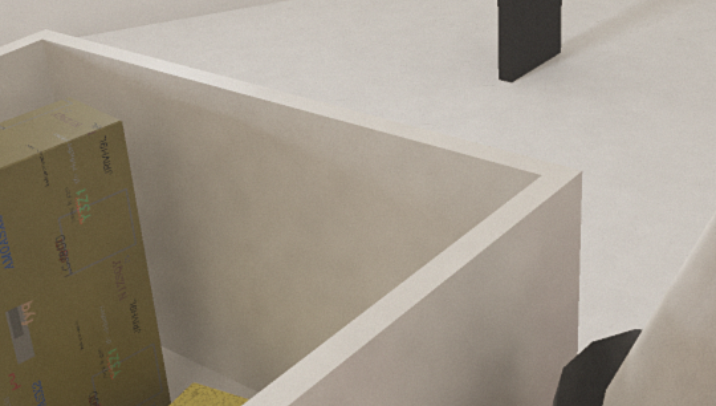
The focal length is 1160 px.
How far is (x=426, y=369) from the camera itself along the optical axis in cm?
47.4

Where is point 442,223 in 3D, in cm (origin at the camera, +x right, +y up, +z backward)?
(4.3, -1.0, -59.6)

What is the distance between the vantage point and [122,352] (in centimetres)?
71.1

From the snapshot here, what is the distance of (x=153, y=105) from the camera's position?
0.71 m

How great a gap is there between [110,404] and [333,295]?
0.528 feet

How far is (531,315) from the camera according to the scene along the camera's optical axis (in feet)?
1.77

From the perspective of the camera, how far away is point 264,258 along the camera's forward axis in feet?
2.30

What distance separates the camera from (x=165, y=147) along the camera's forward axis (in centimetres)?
71.9

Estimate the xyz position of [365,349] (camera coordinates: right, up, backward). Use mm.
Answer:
(3, -54, -434)

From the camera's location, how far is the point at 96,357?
69.8 cm

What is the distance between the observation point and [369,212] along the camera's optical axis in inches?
24.67

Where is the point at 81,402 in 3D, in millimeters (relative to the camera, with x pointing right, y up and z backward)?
(-167, -120, -701)

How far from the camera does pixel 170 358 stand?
0.81 metres
